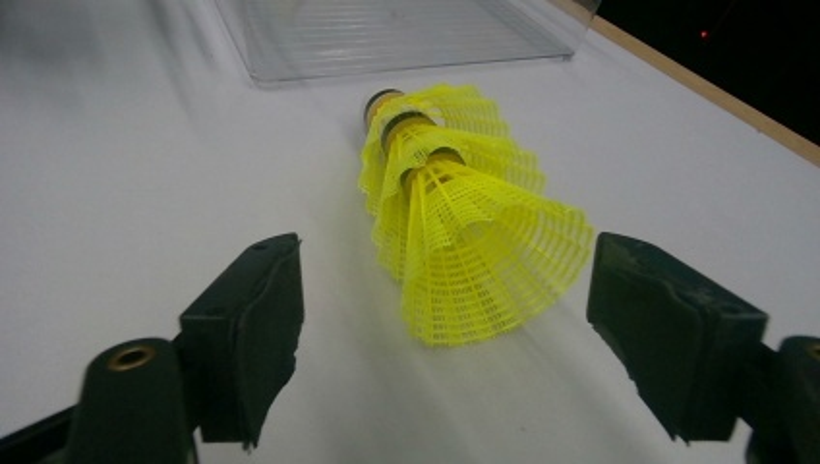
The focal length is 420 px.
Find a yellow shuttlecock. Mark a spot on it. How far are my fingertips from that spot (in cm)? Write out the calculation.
Where the fingertips would meet: at (442, 256), depth ≈ 11.2 cm
Yellow shuttlecock: at (499, 242), depth ≈ 17.0 cm
Forward = object depth - fingertip depth = 17.0 - 11.2 = 5.8 cm
Right of the fingertips ≈ 2.8 cm
Down from the fingertips ≈ -0.2 cm
Total distance = √(forward² + right² + down²) = √(5.8² + 2.8² + (-0.2)²) = 6.4 cm
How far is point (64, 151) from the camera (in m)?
0.180
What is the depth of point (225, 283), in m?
0.071
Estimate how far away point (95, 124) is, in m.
0.195
